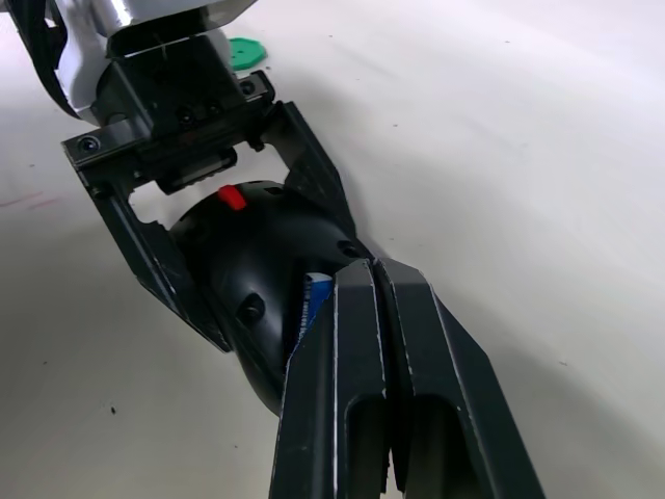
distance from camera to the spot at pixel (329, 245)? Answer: 14.1 cm
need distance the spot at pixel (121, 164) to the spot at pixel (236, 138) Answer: 4.8 cm
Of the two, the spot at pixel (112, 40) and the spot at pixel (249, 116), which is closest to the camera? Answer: the spot at pixel (112, 40)
